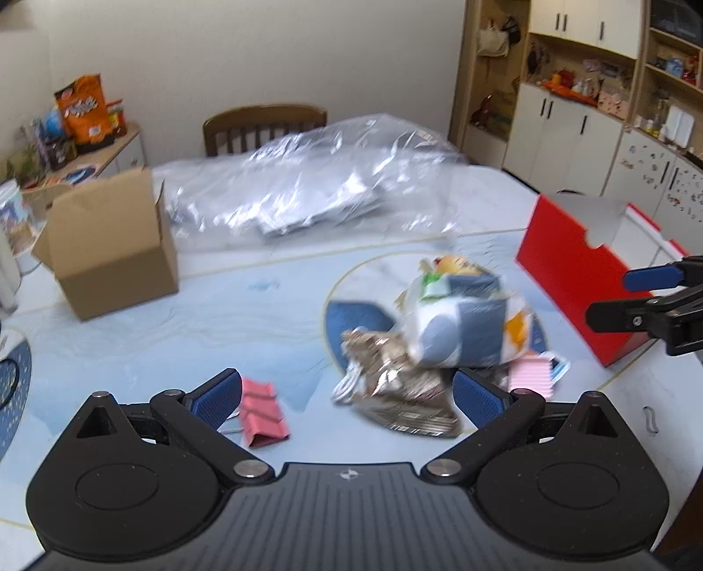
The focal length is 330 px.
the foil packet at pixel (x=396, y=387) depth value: 23 cm.
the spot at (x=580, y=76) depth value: 163 cm.
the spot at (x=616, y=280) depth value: 26 cm.
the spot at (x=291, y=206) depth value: 40 cm.
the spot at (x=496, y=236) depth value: 47 cm.
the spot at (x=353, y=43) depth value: 95 cm.
